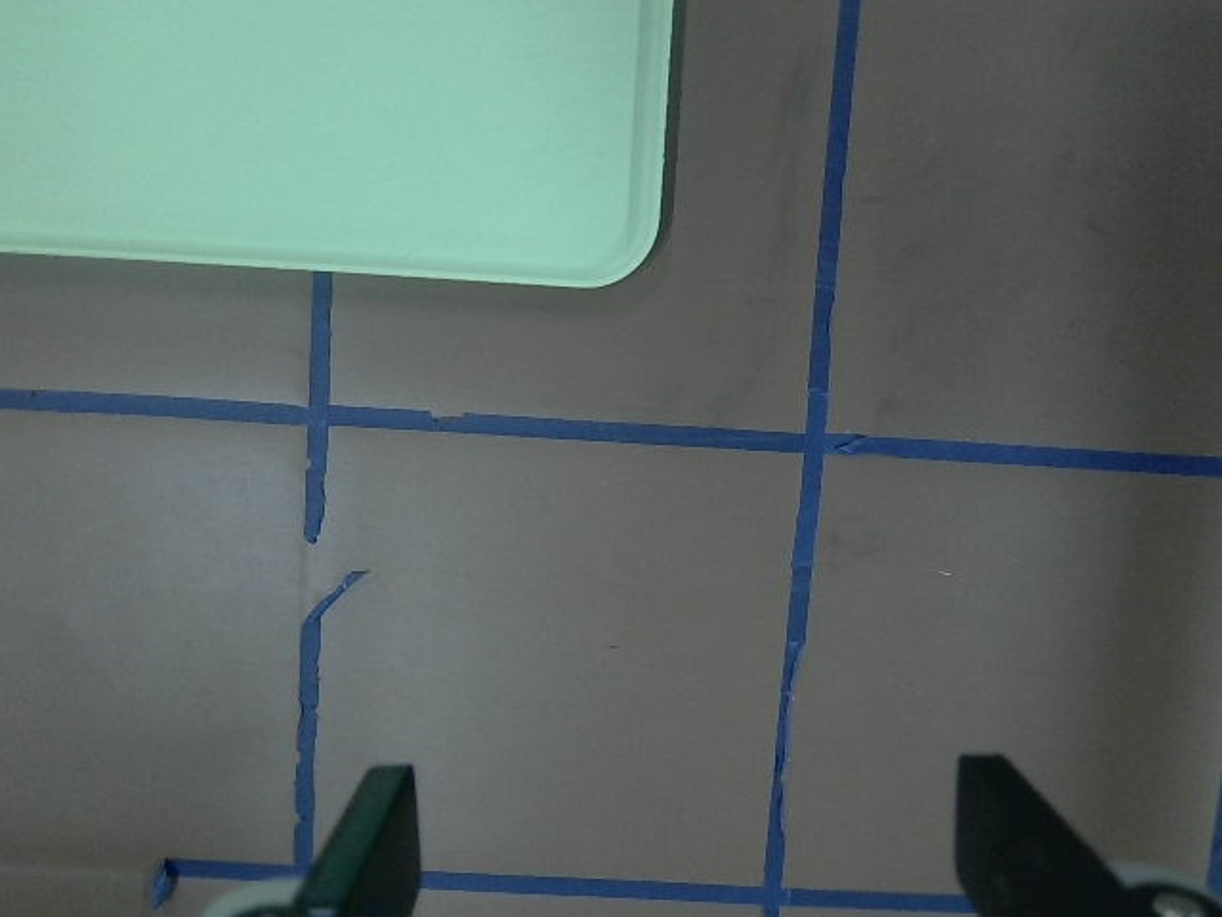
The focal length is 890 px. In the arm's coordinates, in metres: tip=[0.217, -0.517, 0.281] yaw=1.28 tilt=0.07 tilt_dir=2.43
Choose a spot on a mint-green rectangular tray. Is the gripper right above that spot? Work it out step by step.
Mint-green rectangular tray: at (422, 138)
Where the gripper would land: (627, 558)
Error right in the picture ≈ -0.092 m
Error up in the picture ≈ 0.201 m
Picture right, in the arm's axes = (cos(yaw), sin(yaw)) = (cos(1.28), sin(1.28)) = (0.287, 0.958)
Picture up, in the arm's axes = (-sin(yaw), cos(yaw)) = (-0.958, 0.287)
Move = error right × picture right + error up × picture up = -0.092 × (0.287, 0.958) + 0.201 × (-0.958, 0.287) = (-0.219, -0.030) m
Goal = tip + move = (0.217, -0.517) + (-0.219, -0.030) = (-0.002, -0.547) m
Length of the move = √((-0.219)² + (-0.030)²) = 0.221 m
Lined up (within 0.02 m)? 0.221 ≥ 0.02, so no
